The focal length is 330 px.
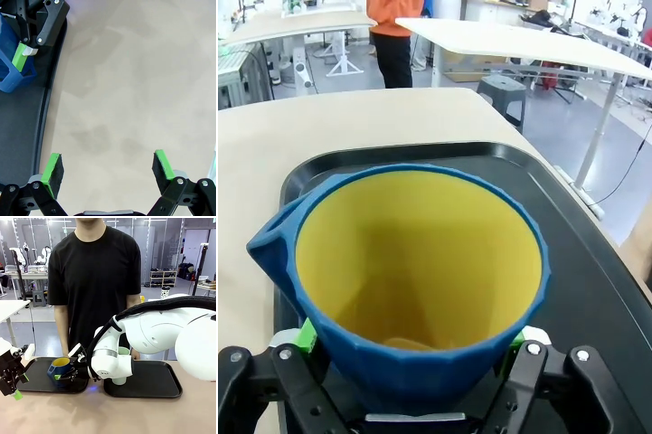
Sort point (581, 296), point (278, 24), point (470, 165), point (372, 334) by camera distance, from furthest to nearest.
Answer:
point (278, 24) → point (470, 165) → point (581, 296) → point (372, 334)

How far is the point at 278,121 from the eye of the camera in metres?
0.396

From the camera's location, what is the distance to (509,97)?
2018 mm

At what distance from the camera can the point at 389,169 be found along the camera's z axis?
117 millimetres

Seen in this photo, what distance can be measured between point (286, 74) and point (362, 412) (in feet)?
11.640

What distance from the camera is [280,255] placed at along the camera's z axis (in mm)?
111

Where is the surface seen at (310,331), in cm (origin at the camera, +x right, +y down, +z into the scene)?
(-4.3, 4.0, 10.4)

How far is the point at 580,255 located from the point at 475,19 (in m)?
3.968

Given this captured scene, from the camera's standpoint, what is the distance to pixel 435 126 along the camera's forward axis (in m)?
0.412

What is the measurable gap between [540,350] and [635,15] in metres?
5.379

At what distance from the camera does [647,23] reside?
3.439 meters

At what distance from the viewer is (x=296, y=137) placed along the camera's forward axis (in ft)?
1.196

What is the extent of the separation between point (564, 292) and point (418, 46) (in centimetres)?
348.6

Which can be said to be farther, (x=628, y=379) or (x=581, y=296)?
(x=581, y=296)

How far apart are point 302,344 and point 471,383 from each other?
0.187 feet

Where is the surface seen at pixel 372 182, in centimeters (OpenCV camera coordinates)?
(-2.3, -1.3, 11.6)

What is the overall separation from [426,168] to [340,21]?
135.3cm

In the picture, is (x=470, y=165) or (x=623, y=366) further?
(x=470, y=165)

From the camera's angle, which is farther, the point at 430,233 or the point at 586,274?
the point at 586,274

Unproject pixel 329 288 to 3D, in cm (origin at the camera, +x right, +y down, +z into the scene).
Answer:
(-3.8, 2.6, 11.2)

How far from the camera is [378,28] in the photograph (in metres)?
1.477

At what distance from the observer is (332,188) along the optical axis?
105 millimetres

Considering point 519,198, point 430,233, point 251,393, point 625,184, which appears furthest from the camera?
point 625,184
